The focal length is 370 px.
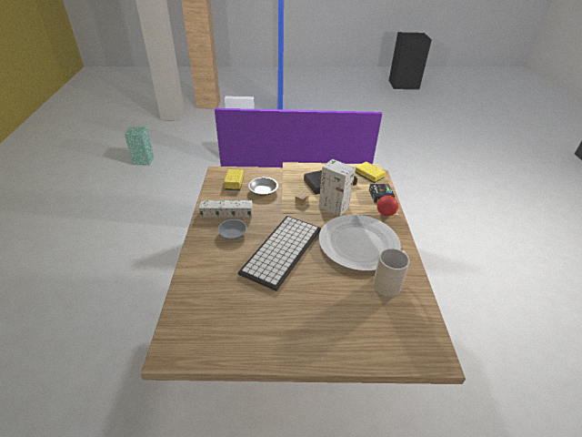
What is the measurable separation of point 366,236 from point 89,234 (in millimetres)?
1658

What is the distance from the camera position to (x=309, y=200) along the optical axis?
4.512 feet

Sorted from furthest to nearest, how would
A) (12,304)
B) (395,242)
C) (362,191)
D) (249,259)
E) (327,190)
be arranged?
(12,304) → (362,191) → (327,190) → (395,242) → (249,259)

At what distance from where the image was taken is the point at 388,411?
4.591ft

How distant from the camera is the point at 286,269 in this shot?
3.573 ft

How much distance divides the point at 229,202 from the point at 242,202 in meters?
0.04

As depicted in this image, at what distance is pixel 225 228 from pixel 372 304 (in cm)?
53.1

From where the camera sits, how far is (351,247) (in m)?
1.18

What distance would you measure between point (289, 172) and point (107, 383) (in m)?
1.10

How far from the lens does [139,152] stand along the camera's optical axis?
8.628 ft

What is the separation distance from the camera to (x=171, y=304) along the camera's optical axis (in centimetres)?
100.1

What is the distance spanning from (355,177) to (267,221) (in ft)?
1.33

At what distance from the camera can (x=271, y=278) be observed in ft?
3.48

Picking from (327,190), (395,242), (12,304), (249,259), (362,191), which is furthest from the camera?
(12,304)

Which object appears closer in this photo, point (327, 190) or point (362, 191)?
point (327, 190)

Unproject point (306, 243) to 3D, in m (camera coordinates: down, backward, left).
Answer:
(0.079, -1.178, -0.051)

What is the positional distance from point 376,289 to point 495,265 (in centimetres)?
128.7

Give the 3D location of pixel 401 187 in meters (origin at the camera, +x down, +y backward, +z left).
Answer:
(-0.217, -2.561, -0.763)

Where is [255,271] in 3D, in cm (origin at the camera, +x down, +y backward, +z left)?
(15.4, -107.7, 10.2)

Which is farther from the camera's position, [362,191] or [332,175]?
[362,191]

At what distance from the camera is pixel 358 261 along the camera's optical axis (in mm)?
1129

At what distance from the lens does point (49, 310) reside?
5.613 ft
